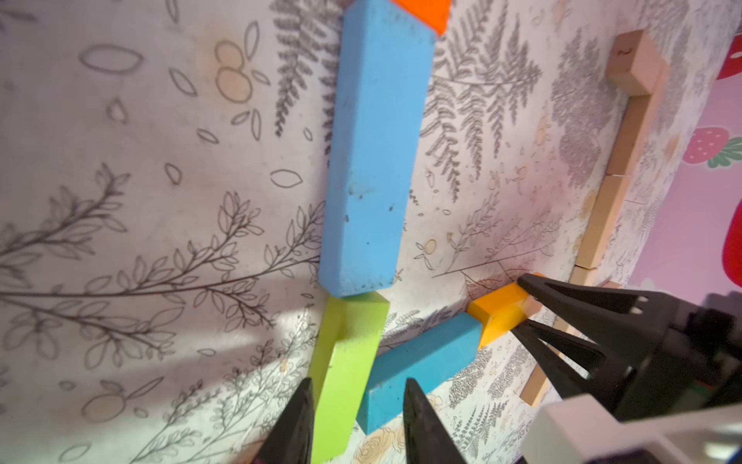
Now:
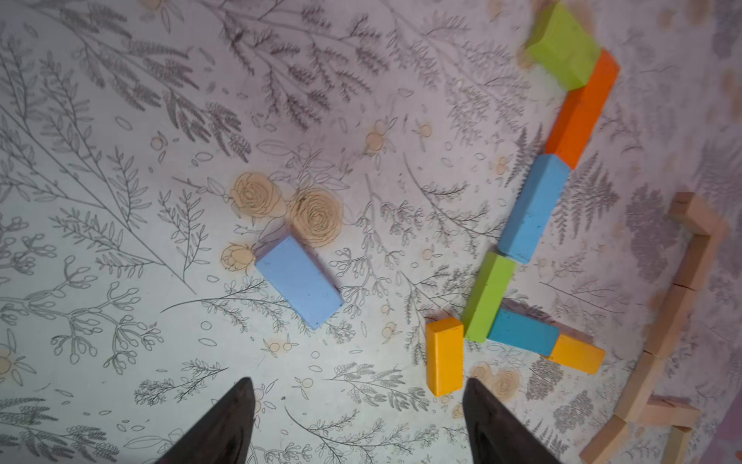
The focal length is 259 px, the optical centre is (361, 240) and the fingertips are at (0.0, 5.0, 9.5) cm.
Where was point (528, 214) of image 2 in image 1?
[355, 193]
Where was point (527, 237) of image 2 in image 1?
[369, 245]
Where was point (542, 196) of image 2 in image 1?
[381, 130]
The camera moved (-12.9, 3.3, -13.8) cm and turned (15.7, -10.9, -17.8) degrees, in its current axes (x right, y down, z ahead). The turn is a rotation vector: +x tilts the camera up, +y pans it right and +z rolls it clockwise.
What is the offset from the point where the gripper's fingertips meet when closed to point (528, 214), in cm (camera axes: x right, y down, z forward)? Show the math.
In image 1: (355, 193)
Lens distortion: small
Corrected for the turn = (355, 193) rotated by (-15.7, 10.9, 17.8) degrees = (408, 272)
Parallax in x = 408 - 528 = -120 px
Pixels from centre = 408 - 361 = 47 px
Depth = (focal length * move right - pixels from centre * move ahead) / parallax = (259 * (-12.9) - 47 * (-13.8)) / (-120) = (-3341.1 - (-648.6)) / (-120) = -2692.5 / (-120) = 22.4 cm
Right of the camera ≈ 14.5 cm
Down from the camera ≈ -2.1 cm
Offset = (right, down, depth) - fingertips = (14.5, -2.1, 22.4) - (0.0, 5.0, 9.5) = (14.5, -7.1, 12.9) cm
Is that point where the fingertips would close? no
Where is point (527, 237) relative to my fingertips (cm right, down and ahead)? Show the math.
In image 1: (369, 245)
Lens distortion: small
Corrected for the turn = (369, 245) rotated by (-15.7, 10.9, 17.8) degrees = (407, 329)
Parallax in x = 407 - 527 = -120 px
Pixels from centre = 407 - 361 = 46 px
Depth = (focal length * move right - pixels from centre * move ahead) / parallax = (259 * (-12.9) - 46 * (-13.8)) / (-120) = (-3341.1 - (-634.8)) / (-120) = -2706.3 / (-120) = 22.6 cm
Right of the camera = (x - centre x) * depth / focal length = (527 - 361) * 22.6 / 259 = 14.5 cm
Down from the camera = (y - centre y) * depth / focal length = (237 - 240) * 22.6 / 259 = -0.3 cm
Offset = (right, down, depth) - fingertips = (14.5, -0.3, 22.6) - (0.0, 5.0, 9.5) = (14.5, -5.3, 13.1) cm
Is that point where the fingertips would close? no
